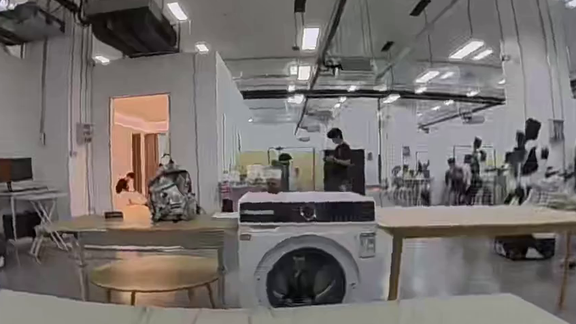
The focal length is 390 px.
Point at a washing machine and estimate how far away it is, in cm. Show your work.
Pixel: (307, 247)
Edges: (238, 250), (383, 248)
Apparent size = √((383 - 238)² + (250 - 248)²) = 145 px
Actual size ≈ 63.1 cm
Distance from the camera = focal length × actual size / apparent size = 390 × 63.1 / 145 = 169.7 cm
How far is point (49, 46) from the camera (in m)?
6.001
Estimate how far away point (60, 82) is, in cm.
603.9
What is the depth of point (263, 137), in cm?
859.6
